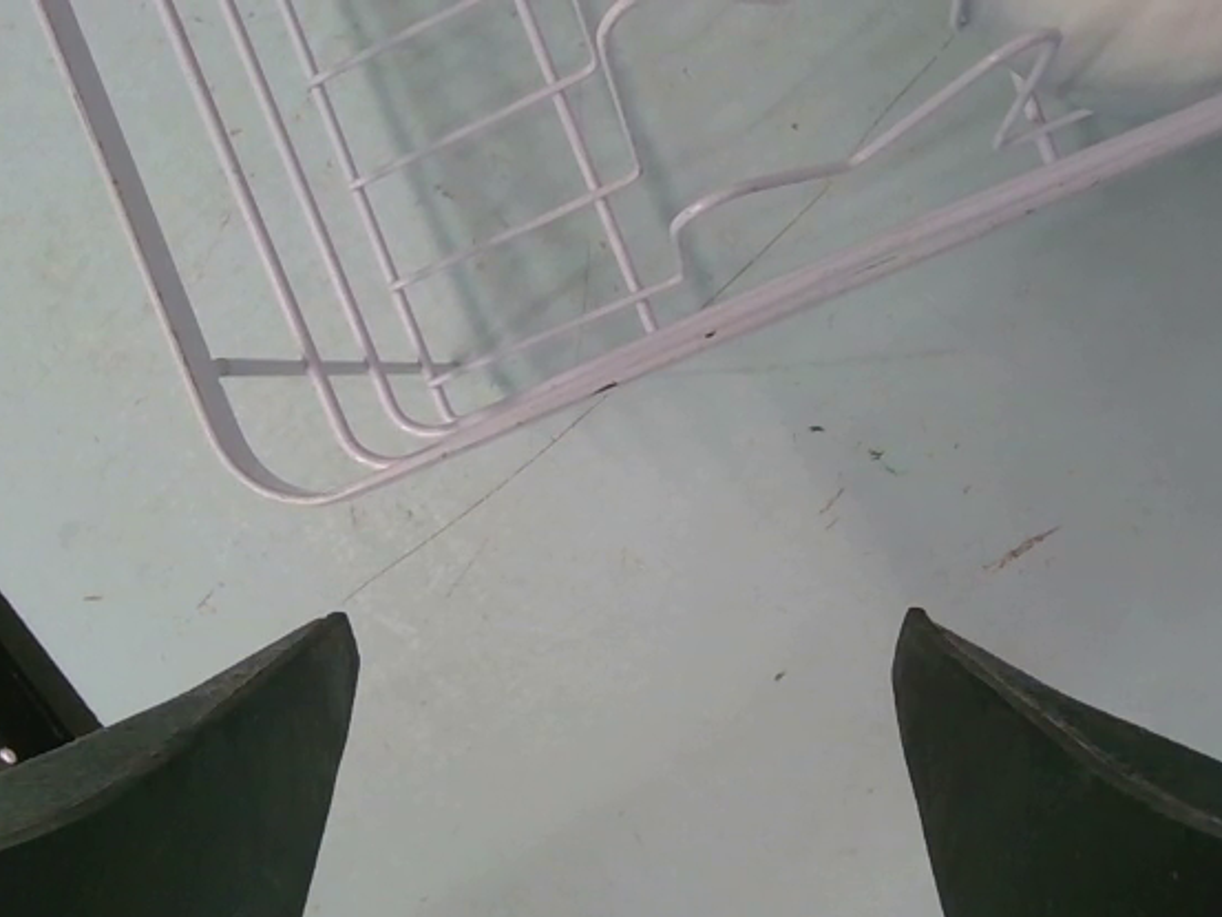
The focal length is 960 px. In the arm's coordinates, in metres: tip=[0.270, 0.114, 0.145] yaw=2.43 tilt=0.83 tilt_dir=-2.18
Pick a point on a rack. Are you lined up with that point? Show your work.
Rack: at (418, 396)
Where the gripper would land if lowered straight down: (678, 557)
Error right in the image ≈ -0.079 m
Error up in the image ≈ 0.048 m
Image right, in the arm's axes = (cos(yaw), sin(yaw)) = (cos(2.43), sin(2.43)) = (-0.757, 0.653)
Image up, in the arm's axes = (-sin(yaw), cos(yaw)) = (-0.653, -0.757)
Move = error right * image right + error up * image up = -0.079 * (-0.757, 0.653) + 0.048 * (-0.653, -0.757) = (0.028, -0.088) m
New position = tip + move = (0.270, 0.114) + (0.028, -0.088) = (0.298, 0.026) m
Distance to move = sqrt(0.028^2 + (-0.088)^2) = 0.092 m
Lined up (within 0.02 m)? 0.092 >= 0.02, so no
